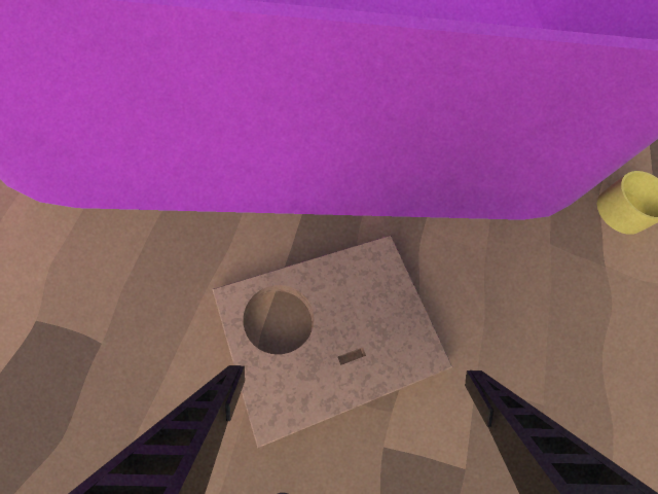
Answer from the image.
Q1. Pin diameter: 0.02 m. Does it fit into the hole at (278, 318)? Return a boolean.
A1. true

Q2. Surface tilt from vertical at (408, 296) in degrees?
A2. 90°

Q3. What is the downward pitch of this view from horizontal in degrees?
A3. 65°

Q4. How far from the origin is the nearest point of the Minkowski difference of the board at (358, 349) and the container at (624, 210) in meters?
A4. 0.14 m

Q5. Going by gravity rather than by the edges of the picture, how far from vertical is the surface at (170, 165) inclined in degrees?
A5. 0°

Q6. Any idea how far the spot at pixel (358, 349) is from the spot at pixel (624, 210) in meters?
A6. 0.18 m

